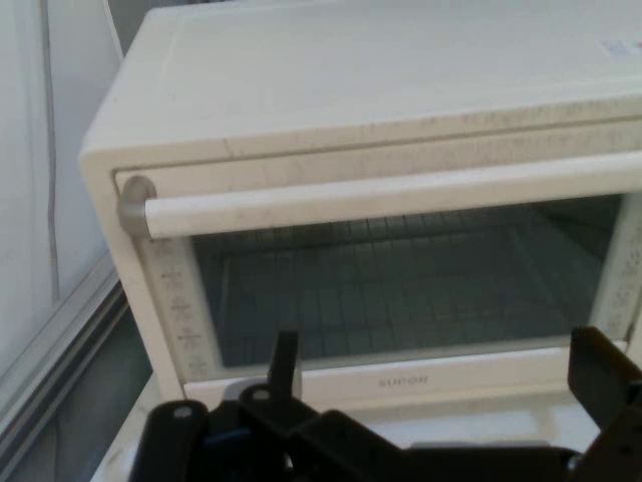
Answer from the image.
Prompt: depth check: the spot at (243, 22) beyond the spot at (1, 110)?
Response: No

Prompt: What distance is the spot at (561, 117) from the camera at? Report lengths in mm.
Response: 403 mm

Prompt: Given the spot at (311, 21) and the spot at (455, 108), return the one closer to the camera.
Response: The spot at (455, 108)

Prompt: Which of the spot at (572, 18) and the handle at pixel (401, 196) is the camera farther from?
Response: The spot at (572, 18)

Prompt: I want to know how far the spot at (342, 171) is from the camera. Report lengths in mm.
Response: 415 mm

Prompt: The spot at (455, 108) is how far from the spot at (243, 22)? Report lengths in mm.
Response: 275 mm

